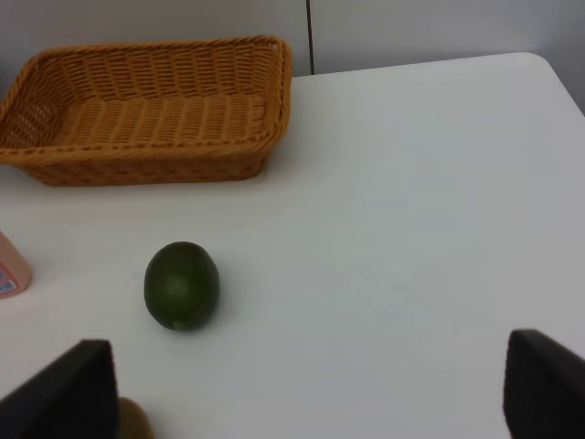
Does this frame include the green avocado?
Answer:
Yes.
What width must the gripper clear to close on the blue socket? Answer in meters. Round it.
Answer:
There isn't a blue socket in this view.
